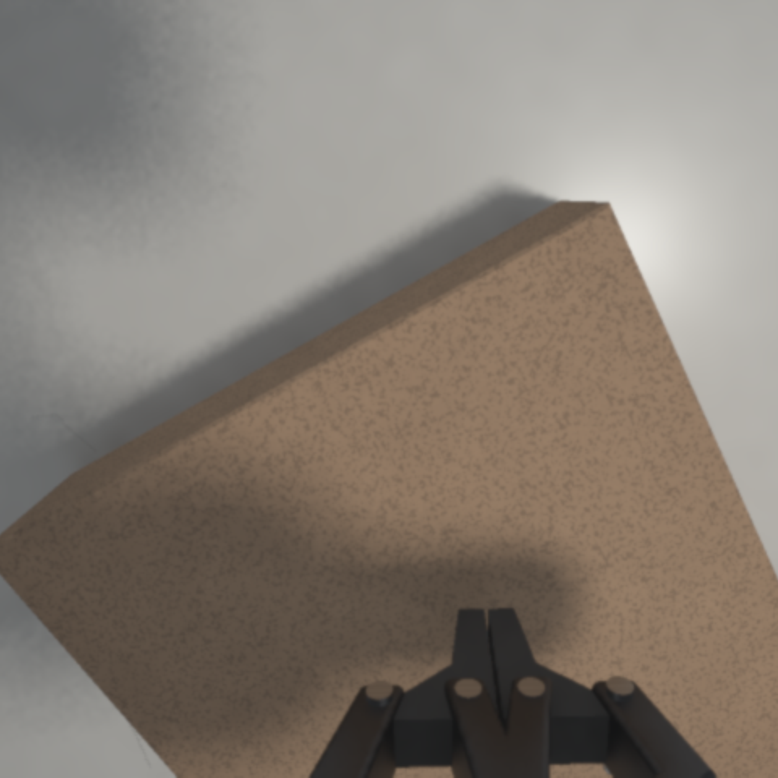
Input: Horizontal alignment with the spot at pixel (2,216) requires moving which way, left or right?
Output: Should be left.
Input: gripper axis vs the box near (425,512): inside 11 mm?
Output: no
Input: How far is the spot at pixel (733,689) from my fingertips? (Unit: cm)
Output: Close to 6.6 cm.
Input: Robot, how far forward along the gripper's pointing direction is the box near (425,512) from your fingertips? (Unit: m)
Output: Approx. 0.006 m.
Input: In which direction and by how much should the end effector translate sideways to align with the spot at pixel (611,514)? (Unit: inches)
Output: I'd say 1.1 in right.
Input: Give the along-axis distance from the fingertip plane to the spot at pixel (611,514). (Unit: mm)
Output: 8 mm in the pointing direction.
